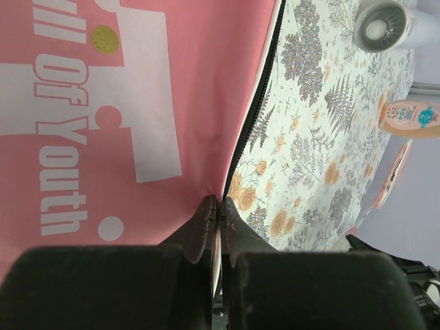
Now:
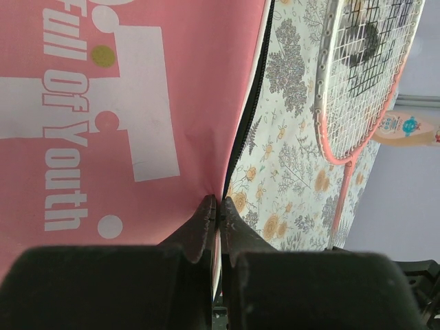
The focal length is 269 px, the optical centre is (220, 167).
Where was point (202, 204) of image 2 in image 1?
on the gripper
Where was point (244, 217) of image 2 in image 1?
[252, 213]
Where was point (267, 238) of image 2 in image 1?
[274, 234]
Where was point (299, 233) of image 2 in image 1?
[306, 227]
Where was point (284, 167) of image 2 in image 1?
[296, 160]
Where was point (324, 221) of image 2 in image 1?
[332, 214]
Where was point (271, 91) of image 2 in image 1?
[286, 78]
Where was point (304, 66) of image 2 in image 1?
[321, 50]
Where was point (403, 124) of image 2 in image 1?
[419, 115]
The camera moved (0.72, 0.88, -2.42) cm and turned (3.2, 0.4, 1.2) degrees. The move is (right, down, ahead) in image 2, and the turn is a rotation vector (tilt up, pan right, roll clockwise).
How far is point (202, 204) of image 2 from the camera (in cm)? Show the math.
In image 1: it moves with the camera, so can't triangulate
Estimated depth ≈ 13.0 cm
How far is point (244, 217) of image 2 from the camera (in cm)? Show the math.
In image 1: (252, 213)
Lens distortion: small
With the camera's turn undone = (252, 213) rotated by (-3.2, -0.4, -1.2) degrees = (252, 228)
Disparity in y = 228 - 217 = 11 px
Pixels from centre = 228 - 167 = 61 px
Depth = (focal length * move down - pixels from centre * move ahead) / disparity = (269 * 0.88 - 61 * (-2.42)) / 11 = (236.72 - (-147.62)) / 11 = 384.34 / 11 = 34.9 cm
